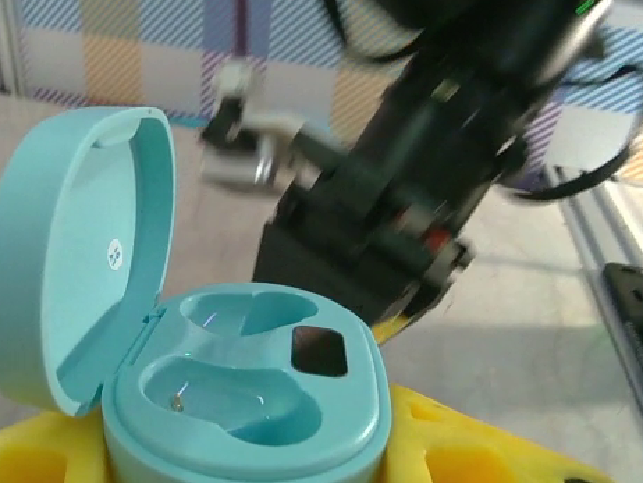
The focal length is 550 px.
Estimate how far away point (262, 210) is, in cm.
52.5
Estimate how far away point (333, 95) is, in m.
0.69
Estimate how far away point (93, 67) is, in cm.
76.9
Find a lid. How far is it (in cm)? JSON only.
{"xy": [74, 260], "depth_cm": 8.4}
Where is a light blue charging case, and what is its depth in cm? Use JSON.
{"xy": [241, 451], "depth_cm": 6.0}
